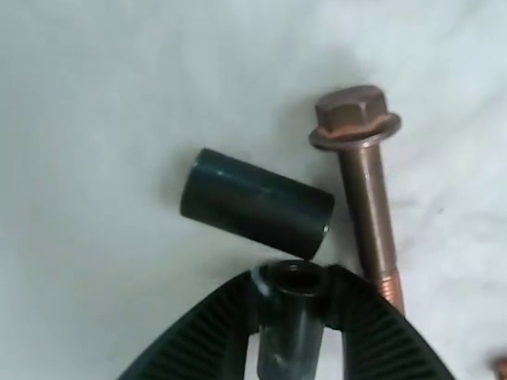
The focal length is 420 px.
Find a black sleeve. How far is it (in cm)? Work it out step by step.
Pixel: (289, 344)
Endpoints: (258, 327), (323, 327)
Span in the image = 323 − 258 = 65 px
Physical span ≈ 1.9 cm
Depth = focal length × physical span / span in the image = 420 × 1.9 / 65 = 12.3 cm
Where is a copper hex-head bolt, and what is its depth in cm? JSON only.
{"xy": [366, 195], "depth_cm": 10.8}
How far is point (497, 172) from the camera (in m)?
0.11
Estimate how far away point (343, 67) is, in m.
0.10
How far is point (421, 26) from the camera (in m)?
0.10
